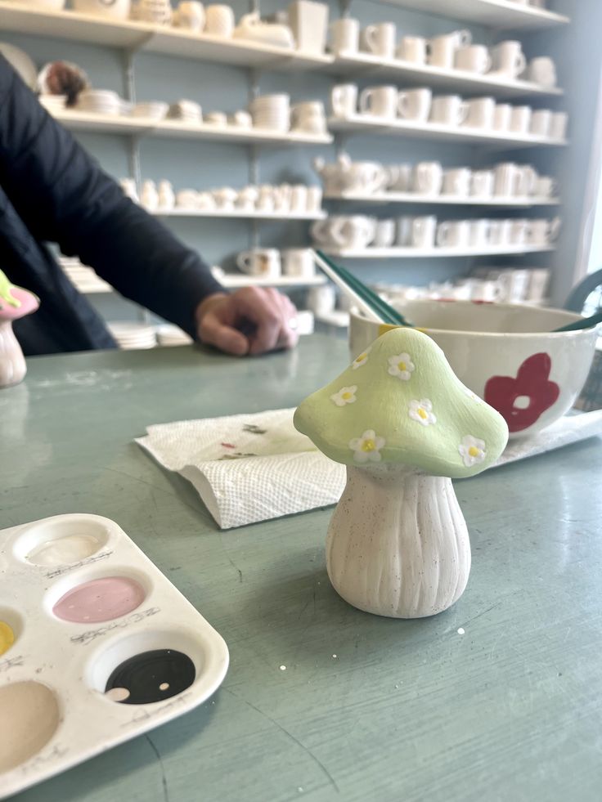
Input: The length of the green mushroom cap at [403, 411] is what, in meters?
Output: 0.080 m
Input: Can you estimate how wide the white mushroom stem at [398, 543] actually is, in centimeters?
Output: 6.0 cm
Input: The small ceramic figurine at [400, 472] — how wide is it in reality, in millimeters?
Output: 78 mm
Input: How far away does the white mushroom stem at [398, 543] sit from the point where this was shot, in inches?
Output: 13.2 in
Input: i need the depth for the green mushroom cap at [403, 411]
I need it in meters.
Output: 0.321 m
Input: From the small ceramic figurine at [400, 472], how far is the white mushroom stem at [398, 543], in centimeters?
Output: 3.1 cm
